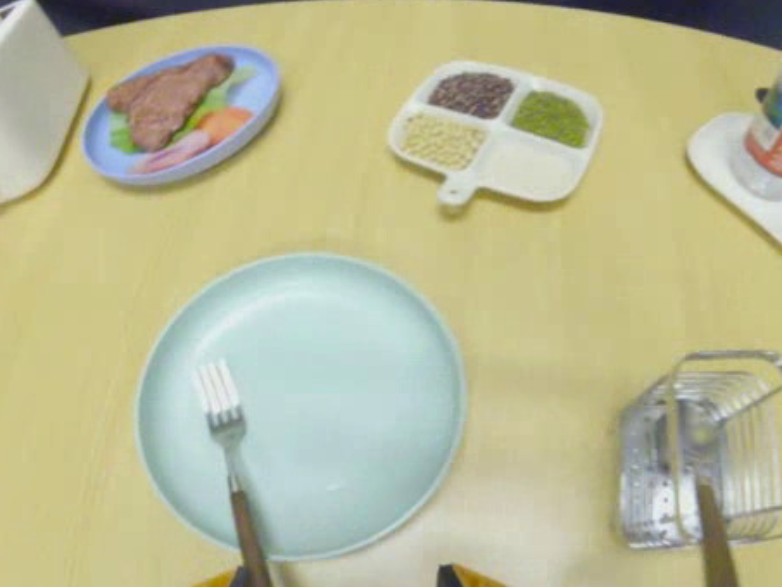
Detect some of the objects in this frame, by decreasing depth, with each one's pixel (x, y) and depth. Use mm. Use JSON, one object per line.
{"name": "blue oval plate", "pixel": [254, 83], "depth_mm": 485}
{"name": "steak", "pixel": [154, 107], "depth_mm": 457}
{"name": "white divided dish", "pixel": [492, 156], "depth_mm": 405}
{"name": "light blue plate", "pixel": [349, 382], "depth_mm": 341}

